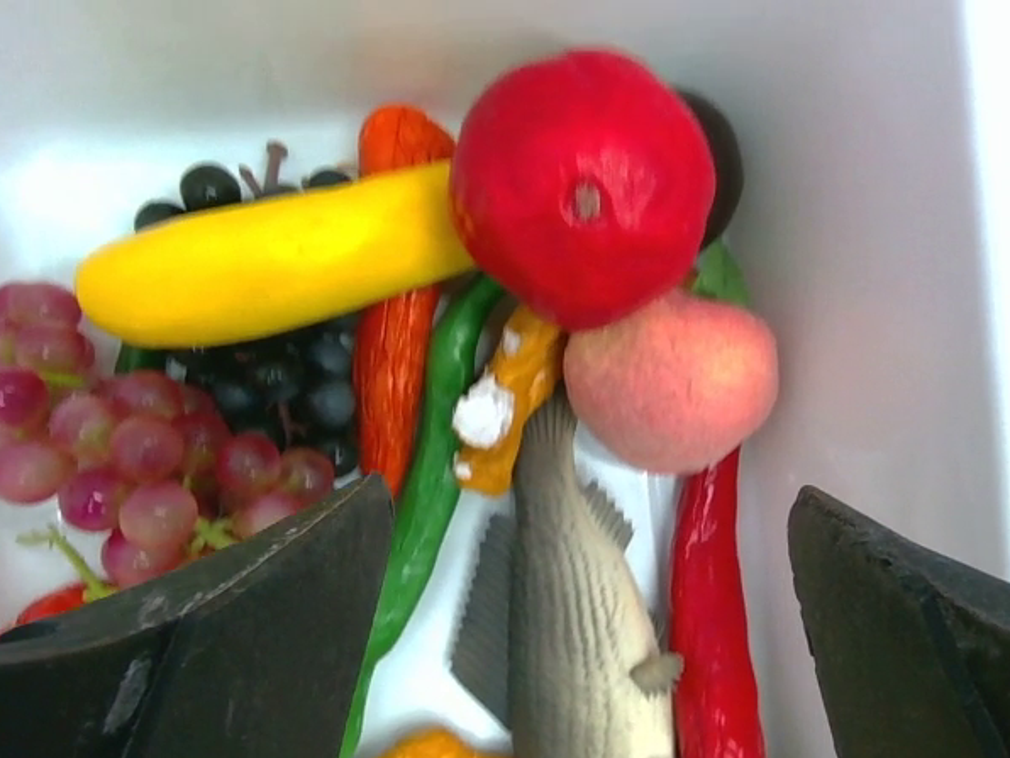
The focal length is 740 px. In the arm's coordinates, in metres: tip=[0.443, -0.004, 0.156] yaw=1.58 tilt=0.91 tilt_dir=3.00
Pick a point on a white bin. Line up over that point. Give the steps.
White bin: at (61, 100)
Where the gripper would land: (529, 471)
Gap right in the picture ≈ -0.151 m
Gap up in the picture ≈ 0.120 m
Picture right, in the arm's axes = (cos(yaw), sin(yaw)) = (cos(1.58), sin(1.58)) = (-0.009, 1.000)
Picture up, in the arm's axes = (-sin(yaw), cos(yaw)) = (-1.000, -0.009)
Move = gap right * picture right + gap up * picture up = -0.151 * (-0.009, 1.000) + 0.120 * (-1.000, -0.009) = (-0.119, -0.152) m
Goal = tip + move = (0.443, -0.004) + (-0.119, -0.152) = (0.324, -0.156) m
Length of the move = sqrt((-0.119)^2 + (-0.152)^2) = 0.193 m
Lined up to begin with (within 0.02 m)? 0.193 >= 0.02, so no
